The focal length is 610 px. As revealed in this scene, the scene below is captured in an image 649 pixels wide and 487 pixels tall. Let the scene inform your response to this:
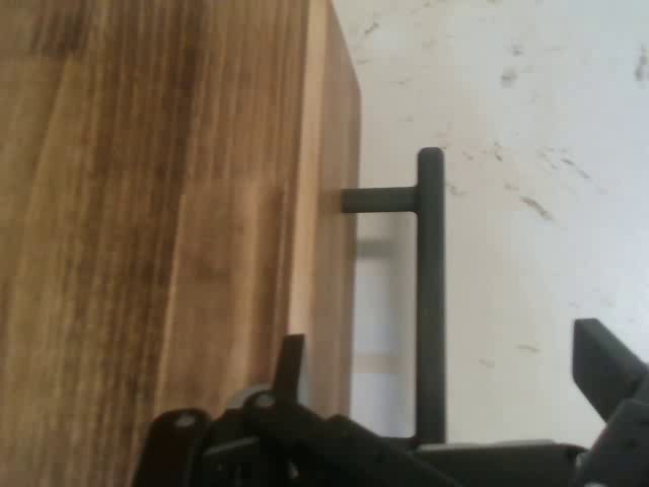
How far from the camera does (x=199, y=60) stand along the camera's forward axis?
11.21 inches

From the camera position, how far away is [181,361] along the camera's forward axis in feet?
0.816

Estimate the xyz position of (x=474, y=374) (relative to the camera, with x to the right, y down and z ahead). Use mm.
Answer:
(85, 75, 351)

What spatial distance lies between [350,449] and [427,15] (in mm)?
377

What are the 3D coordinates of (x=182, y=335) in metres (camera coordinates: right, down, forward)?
(-0.059, 0.038, 0.251)

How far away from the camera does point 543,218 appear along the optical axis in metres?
0.368

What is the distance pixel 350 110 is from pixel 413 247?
93 mm

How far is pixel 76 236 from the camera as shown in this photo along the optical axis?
273 millimetres

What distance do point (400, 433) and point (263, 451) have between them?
0.248 meters

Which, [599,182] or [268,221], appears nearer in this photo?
[268,221]

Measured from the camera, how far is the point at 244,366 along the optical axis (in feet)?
0.799

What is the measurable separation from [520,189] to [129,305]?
0.241m

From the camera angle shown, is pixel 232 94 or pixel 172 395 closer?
pixel 172 395

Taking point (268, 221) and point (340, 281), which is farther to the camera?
point (340, 281)

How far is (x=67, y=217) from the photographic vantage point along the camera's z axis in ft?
0.906

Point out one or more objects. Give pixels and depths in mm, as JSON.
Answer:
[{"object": "handle", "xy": [431, 264], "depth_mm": 323}]

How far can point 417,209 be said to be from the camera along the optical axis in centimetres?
32.5

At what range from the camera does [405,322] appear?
37.0cm
